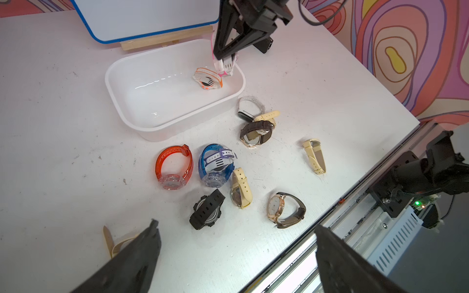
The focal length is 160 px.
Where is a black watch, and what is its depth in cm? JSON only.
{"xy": [207, 213], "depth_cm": 23.4}
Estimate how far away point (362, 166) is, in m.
0.392
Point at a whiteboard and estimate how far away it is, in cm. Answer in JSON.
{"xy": [142, 17], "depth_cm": 35.5}
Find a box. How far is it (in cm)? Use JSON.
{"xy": [111, 85], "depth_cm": 28.8}
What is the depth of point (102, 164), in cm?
28.6
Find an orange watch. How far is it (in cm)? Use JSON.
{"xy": [208, 79], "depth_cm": 39.1}
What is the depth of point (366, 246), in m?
0.312
